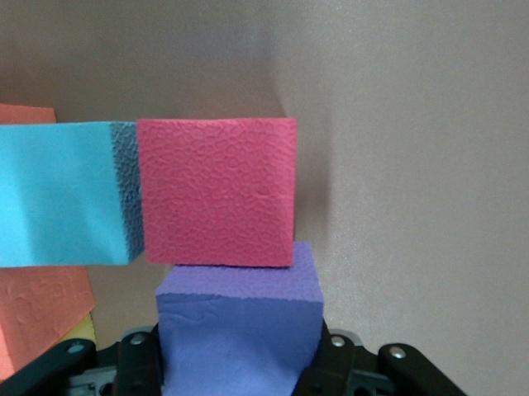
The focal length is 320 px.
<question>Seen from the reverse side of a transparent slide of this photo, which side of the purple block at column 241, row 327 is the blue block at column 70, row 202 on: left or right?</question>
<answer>right</answer>
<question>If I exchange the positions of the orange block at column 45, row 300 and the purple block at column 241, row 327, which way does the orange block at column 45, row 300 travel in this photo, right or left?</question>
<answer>right</answer>
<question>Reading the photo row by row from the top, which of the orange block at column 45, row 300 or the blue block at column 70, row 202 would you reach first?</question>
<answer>the blue block</answer>
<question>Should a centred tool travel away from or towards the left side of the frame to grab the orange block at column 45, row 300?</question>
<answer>towards</answer>
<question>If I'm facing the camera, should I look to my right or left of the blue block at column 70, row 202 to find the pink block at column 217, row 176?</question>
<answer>left</answer>
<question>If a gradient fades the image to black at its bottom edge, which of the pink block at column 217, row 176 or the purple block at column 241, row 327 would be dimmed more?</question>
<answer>the purple block</answer>
